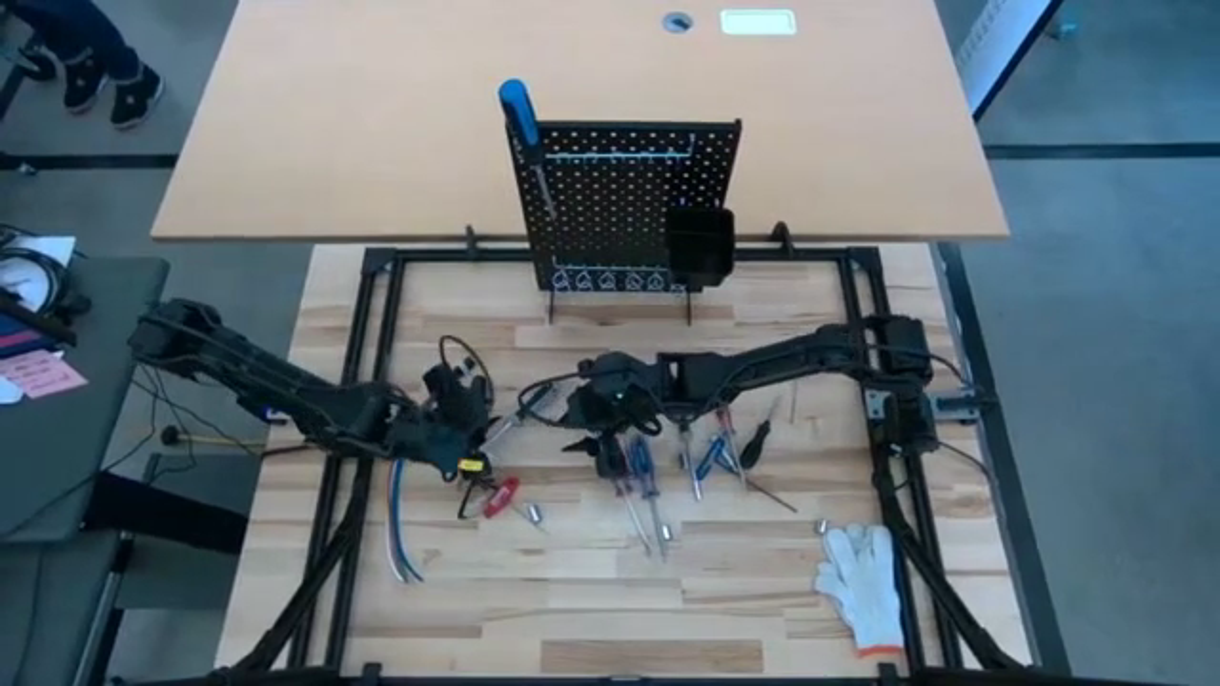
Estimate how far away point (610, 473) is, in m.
0.85
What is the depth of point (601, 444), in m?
0.89
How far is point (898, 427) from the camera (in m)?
0.89
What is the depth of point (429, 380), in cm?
94.2
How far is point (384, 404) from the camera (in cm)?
80.9
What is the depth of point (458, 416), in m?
0.88
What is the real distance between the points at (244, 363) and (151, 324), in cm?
11.7
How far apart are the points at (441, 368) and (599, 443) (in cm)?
26.7
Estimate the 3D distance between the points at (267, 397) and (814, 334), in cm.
72.6
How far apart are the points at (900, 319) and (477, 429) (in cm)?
61.1
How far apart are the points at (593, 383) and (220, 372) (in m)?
0.48
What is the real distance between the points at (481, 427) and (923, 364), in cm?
61.4
